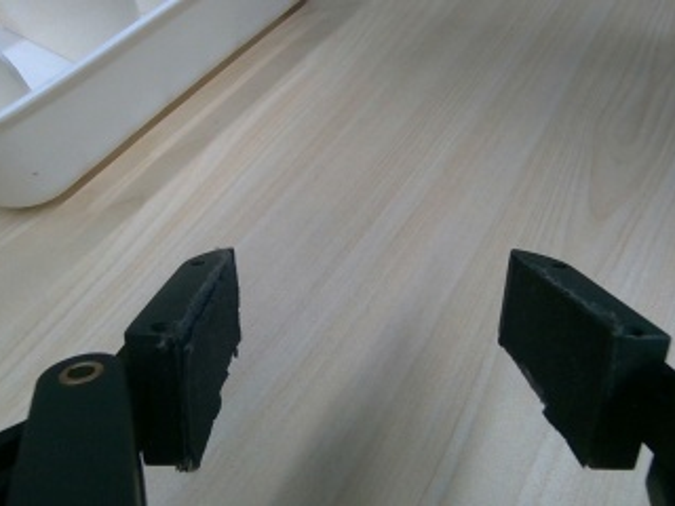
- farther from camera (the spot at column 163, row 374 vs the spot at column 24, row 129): The spot at column 24, row 129
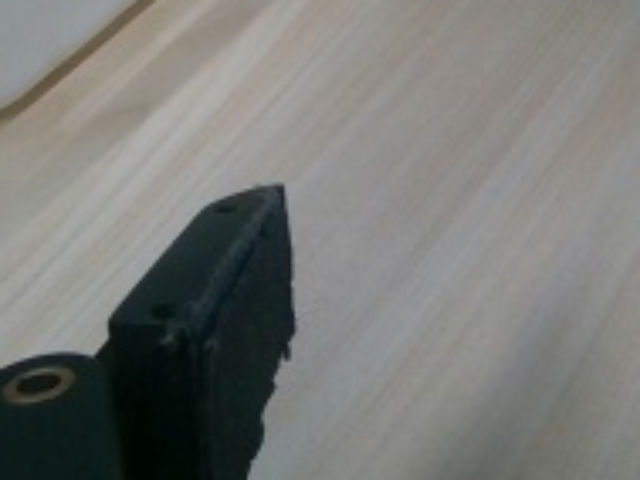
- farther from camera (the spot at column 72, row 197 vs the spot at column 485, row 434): The spot at column 72, row 197
